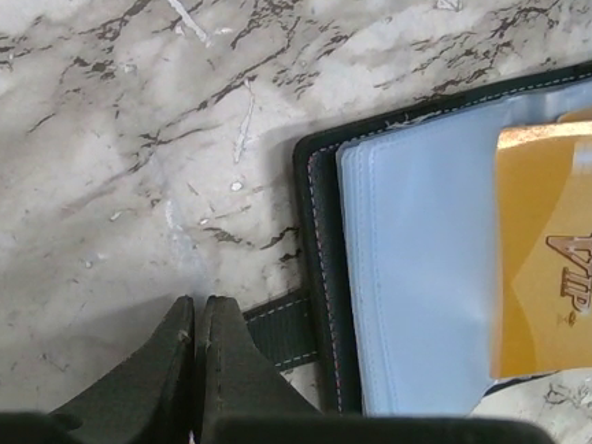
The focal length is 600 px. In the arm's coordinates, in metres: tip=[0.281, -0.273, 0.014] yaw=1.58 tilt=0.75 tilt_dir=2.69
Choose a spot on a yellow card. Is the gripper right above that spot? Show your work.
Yellow card: pixel (591, 174)
Going straight down, the gripper lands at: (196, 304)
Gap right in the image: about 0.115 m
Gap up in the image: about 0.030 m
Image right, in the arm's axes = (cos(yaw), sin(yaw)) = (cos(1.58), sin(1.58)) = (-0.009, 1.000)
Image up, in the arm's axes = (-sin(yaw), cos(yaw)) = (-1.000, -0.009)
Move = gap right * image right + gap up * image up = 0.115 * (-0.009, 1.000) + 0.030 * (-1.000, -0.009) = (-0.031, 0.115) m
Goal = tip + move = (0.281, -0.273) + (-0.031, 0.115) = (0.250, -0.158) m
Length of the move = sqrt((-0.031)^2 + 0.115^2) = 0.119 m
Lined up (within 0.02 m)? 0.119 >= 0.02, so no
